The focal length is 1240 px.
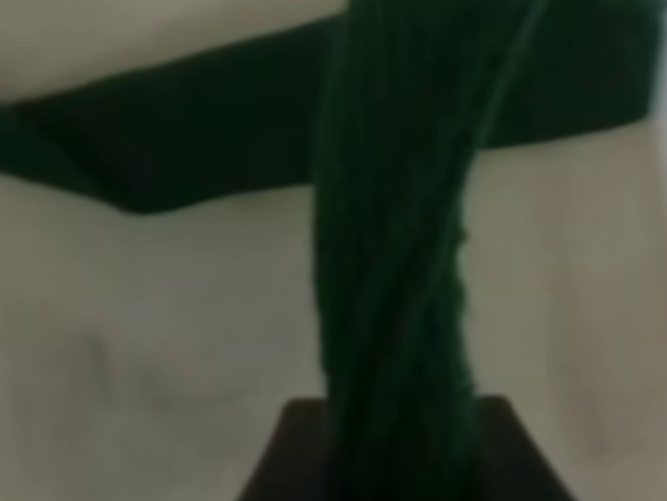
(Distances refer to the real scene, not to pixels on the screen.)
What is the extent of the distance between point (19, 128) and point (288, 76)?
78 millimetres

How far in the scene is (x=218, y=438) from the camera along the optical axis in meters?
0.371

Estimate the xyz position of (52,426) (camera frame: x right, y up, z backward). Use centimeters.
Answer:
(-8.1, -5.1, -36.8)

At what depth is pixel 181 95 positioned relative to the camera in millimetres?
358

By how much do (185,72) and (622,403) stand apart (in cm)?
16.1

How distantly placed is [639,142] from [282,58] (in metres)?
0.109

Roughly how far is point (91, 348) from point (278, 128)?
0.084m

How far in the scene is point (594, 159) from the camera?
36.8 centimetres

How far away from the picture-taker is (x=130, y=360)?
0.369 metres

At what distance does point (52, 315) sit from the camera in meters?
0.367

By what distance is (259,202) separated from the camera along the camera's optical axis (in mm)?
368

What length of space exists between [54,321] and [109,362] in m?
0.020

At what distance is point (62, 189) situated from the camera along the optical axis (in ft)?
1.188

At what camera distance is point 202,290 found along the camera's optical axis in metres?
0.370

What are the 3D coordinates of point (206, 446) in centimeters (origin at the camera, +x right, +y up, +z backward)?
(-3.7, -5.7, -37.1)

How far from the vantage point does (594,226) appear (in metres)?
0.370

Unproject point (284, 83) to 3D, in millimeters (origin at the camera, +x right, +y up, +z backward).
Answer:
(-14, 48, -357)

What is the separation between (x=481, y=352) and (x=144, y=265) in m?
0.103
